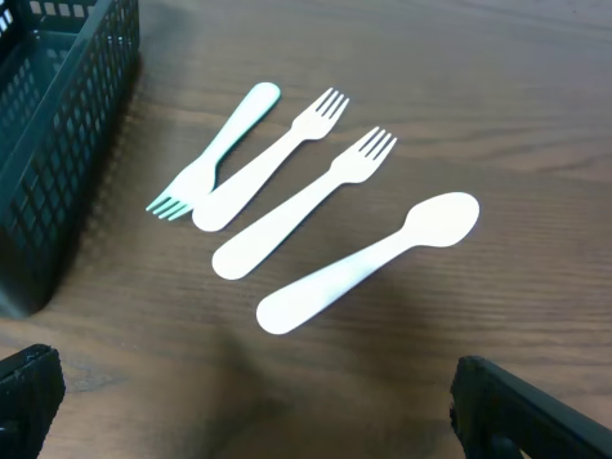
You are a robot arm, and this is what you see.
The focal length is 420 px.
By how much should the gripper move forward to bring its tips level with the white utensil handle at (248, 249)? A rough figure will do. ~148mm
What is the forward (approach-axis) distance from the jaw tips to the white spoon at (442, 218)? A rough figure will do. ~177mm
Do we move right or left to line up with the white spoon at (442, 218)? right
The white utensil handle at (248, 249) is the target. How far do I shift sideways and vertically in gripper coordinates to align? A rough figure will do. left: 4mm and down: 42mm
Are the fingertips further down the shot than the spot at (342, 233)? yes
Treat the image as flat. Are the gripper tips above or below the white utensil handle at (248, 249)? below
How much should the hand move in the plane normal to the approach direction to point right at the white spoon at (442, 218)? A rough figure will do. right: 120mm and down: 34mm
